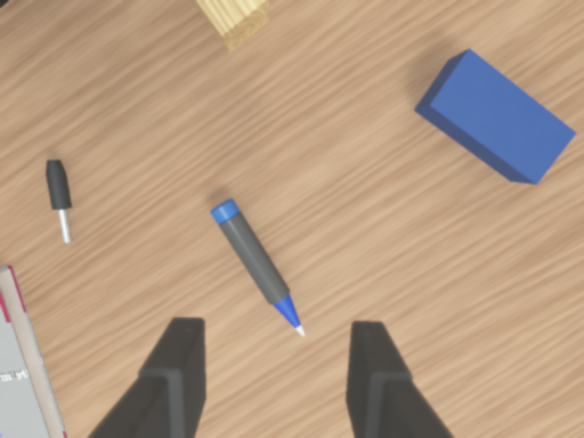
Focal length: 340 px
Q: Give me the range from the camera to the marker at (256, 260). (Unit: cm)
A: 17
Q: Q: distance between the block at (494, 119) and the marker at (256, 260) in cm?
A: 13
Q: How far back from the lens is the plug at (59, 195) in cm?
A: 17
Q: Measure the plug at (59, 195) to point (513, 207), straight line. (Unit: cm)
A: 24
